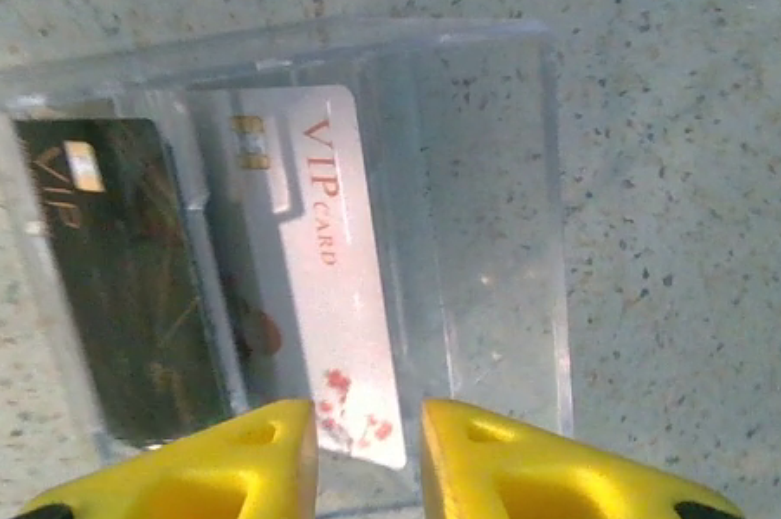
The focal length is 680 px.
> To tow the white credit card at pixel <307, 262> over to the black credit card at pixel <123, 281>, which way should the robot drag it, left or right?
Left.
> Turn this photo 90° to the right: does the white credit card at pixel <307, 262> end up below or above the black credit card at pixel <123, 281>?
Below.
